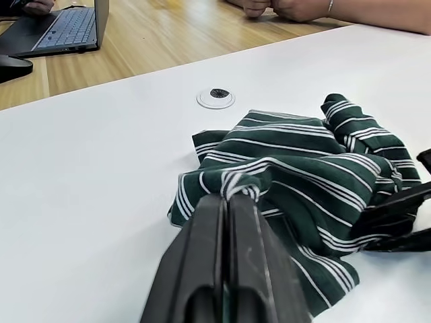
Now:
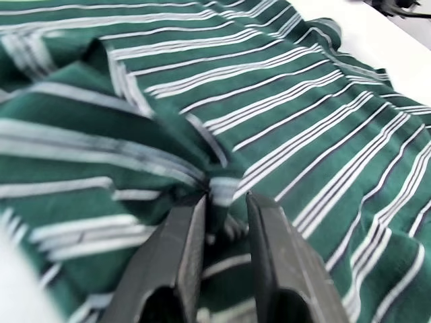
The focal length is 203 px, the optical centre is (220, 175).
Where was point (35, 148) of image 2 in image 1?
out of view
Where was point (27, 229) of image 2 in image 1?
out of view
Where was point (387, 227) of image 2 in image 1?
out of view
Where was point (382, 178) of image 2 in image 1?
out of view
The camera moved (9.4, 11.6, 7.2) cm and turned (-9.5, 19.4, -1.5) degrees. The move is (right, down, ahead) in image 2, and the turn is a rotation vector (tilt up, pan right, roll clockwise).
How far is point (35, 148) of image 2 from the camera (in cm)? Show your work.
Match in image 1: out of view, so can't triangulate
Depth by eye: about 7.4 cm
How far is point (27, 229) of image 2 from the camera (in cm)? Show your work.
Match in image 1: out of view, so can't triangulate
Depth by eye: about 6.7 cm
